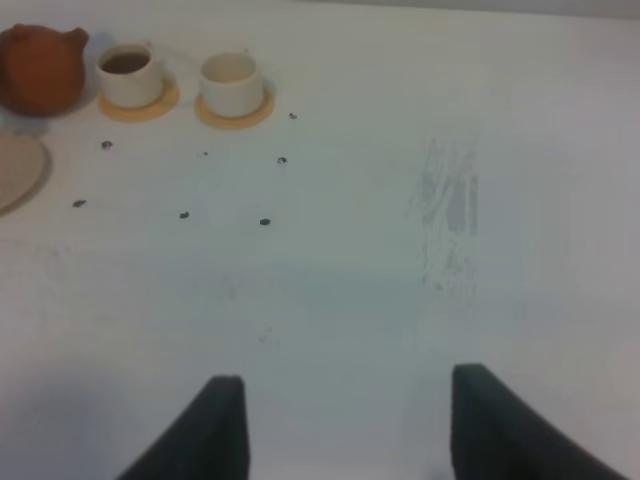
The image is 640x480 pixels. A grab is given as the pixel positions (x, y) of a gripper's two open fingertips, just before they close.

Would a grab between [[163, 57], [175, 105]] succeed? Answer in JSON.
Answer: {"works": false, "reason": "slips"}

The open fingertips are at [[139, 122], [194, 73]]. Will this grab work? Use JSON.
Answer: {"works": false, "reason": "slips"}

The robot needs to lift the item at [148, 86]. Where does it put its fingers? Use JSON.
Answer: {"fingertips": [[96, 106], [168, 67]]}

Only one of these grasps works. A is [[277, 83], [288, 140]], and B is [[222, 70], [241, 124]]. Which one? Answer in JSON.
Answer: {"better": "B", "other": "slips"}

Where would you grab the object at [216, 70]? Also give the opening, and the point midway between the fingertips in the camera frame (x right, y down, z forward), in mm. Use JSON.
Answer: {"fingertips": [[188, 102], [276, 88]], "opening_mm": 81, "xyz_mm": [-78, -137, 554]}

